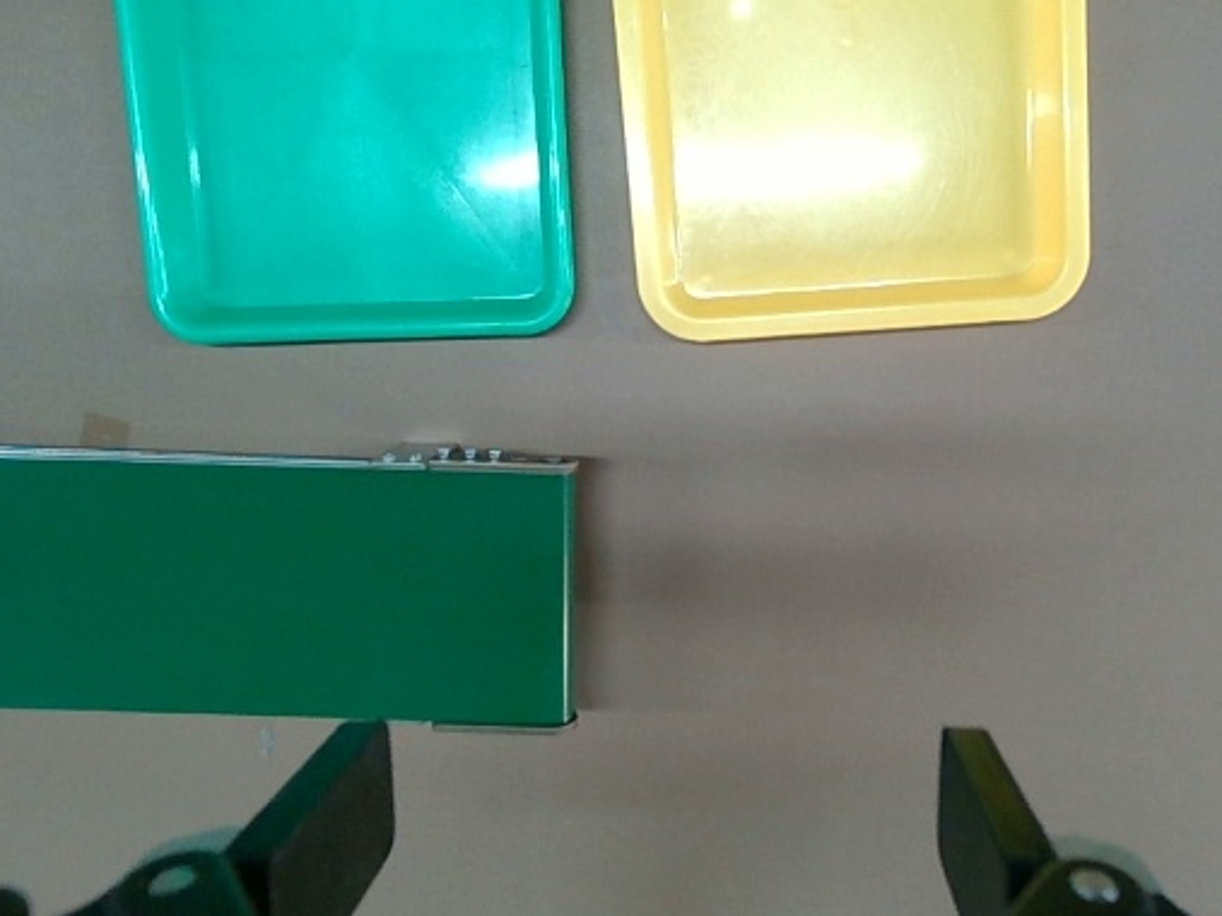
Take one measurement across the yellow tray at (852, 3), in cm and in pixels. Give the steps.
Physical span ≈ 26.4 cm
Edges: (623, 86), (1083, 75)
Apparent span = √((1083 - 623)² + (86 - 75)²) = 460 px
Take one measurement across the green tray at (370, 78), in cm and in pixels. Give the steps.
Physical span ≈ 25.1 cm
Edges: (130, 90), (561, 70)
Apparent span = √((561 - 130)² + (90 - 70)²) = 431 px
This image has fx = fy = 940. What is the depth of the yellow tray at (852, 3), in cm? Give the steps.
Depth = focal length × physical span / apparent span = 940 × 26.4 / 460 = 53.9 cm
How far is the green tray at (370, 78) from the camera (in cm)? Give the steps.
Depth = focal length × physical span / apparent span = 940 × 25.1 / 431 = 54.7 cm
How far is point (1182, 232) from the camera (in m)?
0.565
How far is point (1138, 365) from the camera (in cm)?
57.7
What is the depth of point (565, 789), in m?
0.617
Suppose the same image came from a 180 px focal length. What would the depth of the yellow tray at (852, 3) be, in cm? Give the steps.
Depth = focal length × physical span / apparent span = 180 × 26.4 / 460 = 10.3 cm
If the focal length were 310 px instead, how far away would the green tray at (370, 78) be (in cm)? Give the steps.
Depth = focal length × physical span / apparent span = 310 × 25.1 / 431 = 18.1 cm
